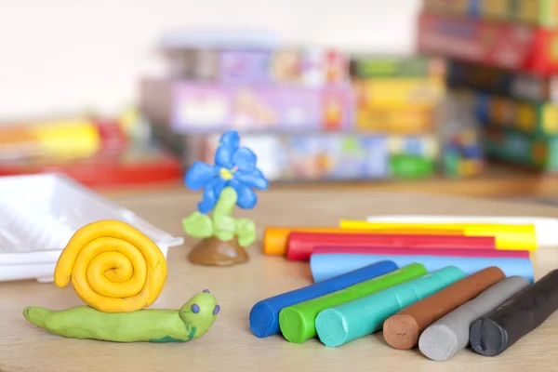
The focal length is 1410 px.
In the real world, how long is the modeling clay stick seen at (429,261)?
[A] 2.3 inches [B] 3.6 inches
Answer: B
Compute the depth of the yellow clay stick seen at (468,229) in camera coordinates.
[A] 7.9 inches [B] 25.0 inches [C] 17.1 inches [D] 11.6 inches
Answer: B
Tell me the actual length of the yellow clay stick seen at (468,229).
[A] 5.8 inches [B] 9.7 inches [C] 3.4 inches [D] 16.4 inches
Answer: C
